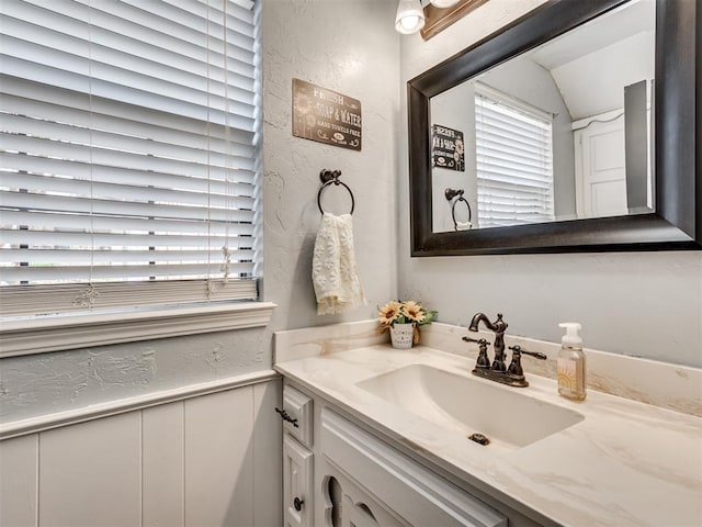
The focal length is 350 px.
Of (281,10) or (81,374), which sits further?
(281,10)

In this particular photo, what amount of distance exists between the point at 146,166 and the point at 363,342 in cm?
86

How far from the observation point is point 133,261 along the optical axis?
2.90 ft

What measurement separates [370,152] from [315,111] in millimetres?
254

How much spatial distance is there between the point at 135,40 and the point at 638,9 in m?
1.19

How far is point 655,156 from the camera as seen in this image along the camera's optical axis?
0.73 m

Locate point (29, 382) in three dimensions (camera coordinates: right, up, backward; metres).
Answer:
(-0.70, -0.26, -0.76)

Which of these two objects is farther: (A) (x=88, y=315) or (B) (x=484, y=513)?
(A) (x=88, y=315)

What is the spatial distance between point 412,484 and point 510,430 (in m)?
0.37

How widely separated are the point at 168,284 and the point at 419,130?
98 cm

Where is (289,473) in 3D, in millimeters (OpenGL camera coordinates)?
(-181, -614, -1020)

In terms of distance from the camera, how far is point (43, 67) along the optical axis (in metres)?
0.79

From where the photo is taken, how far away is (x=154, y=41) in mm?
927

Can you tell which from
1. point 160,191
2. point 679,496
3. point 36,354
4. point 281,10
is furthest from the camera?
point 281,10

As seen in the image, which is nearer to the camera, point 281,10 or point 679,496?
point 679,496

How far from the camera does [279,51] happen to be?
1.09m

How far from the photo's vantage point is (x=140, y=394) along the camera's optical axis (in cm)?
88

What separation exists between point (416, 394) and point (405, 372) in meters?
0.07

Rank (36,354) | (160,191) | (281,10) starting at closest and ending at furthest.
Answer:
(36,354), (160,191), (281,10)

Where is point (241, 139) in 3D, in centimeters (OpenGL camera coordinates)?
(-33, 38, -107)

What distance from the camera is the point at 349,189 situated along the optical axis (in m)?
1.23

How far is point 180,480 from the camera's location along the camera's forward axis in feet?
3.00

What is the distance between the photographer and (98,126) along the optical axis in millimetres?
850
